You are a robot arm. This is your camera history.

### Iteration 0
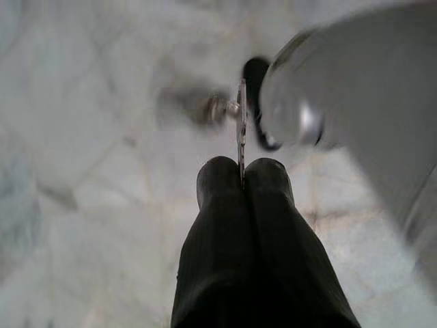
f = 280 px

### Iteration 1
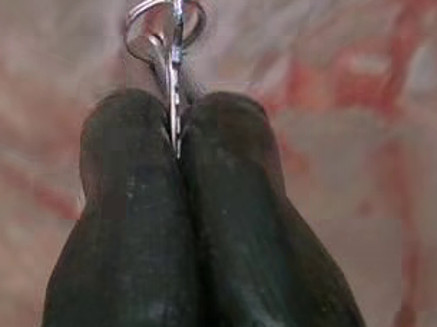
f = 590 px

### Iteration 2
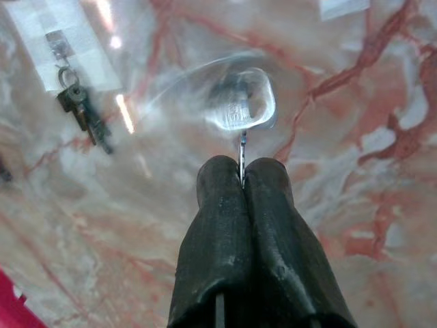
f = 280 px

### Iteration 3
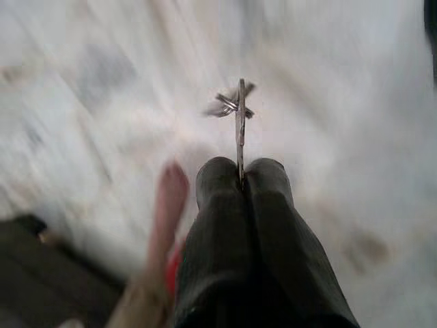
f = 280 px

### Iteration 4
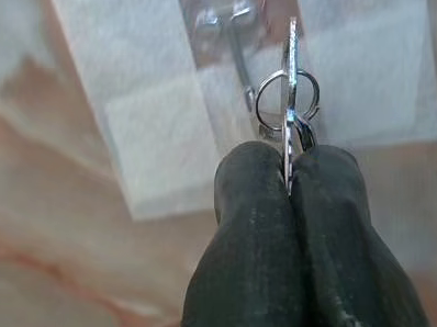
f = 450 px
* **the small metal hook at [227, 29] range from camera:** 4.8 inches
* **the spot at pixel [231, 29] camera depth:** 4.8 inches
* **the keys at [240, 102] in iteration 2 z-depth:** 10.6 inches
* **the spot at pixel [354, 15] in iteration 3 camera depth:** 19.5 inches
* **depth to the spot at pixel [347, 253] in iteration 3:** 26.7 inches
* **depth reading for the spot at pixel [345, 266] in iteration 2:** 13.3 inches
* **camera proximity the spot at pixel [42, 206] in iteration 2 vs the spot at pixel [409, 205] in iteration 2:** the spot at pixel [409, 205] in iteration 2
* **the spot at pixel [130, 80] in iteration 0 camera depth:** 24.0 inches
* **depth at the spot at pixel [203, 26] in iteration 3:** 24.5 inches
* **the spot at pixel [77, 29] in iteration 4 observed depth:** 5.0 inches
